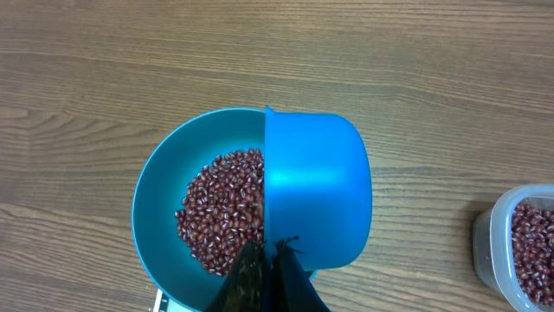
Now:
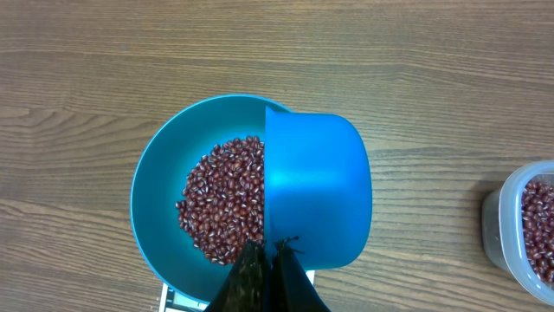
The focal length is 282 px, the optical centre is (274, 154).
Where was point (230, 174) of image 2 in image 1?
[231, 185]
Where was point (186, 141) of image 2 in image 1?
[189, 151]
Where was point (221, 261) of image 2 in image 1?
[218, 272]
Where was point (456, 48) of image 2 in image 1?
[450, 73]
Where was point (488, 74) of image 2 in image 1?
[479, 99]
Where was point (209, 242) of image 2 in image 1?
[208, 252]
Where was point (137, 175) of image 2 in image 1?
[140, 182]
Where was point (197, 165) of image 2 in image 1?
[198, 175]
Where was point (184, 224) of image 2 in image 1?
[183, 233]
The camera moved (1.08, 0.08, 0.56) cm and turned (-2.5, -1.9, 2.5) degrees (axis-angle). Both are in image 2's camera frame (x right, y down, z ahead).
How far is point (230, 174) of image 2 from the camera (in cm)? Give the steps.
In image 1: (231, 185)
Lens distortion: small
Corrected for the turn = (231, 185) rotated by (2.5, 1.9, -2.5) degrees = (242, 174)
Shift in x = 242 - 230 = 12 px
Pixels from centre = 242 - 274 = -32 px
Depth = (focal length × move right - pixels from centre × move ahead) / shift = (282 × 1.08 - (-32) × 0.56) / 12 = (304.56 - (-17.92)) / 12 = 322.48 / 12 = 26.9 cm
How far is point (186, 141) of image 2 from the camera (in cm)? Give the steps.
In image 1: (189, 151)
Lens distortion: small
Corrected for the turn = (189, 151) rotated by (2.5, 1.9, -2.5) degrees = (199, 142)
Shift in x = 199 - 186 = 13 px
Pixels from centre = 199 - 274 = -75 px
Depth = (focal length × move right - pixels from centre × move ahead) / shift = (282 × 1.08 - (-75) × 0.56) / 13 = (304.56 - (-42)) / 13 = 346.56 / 13 = 26.7 cm
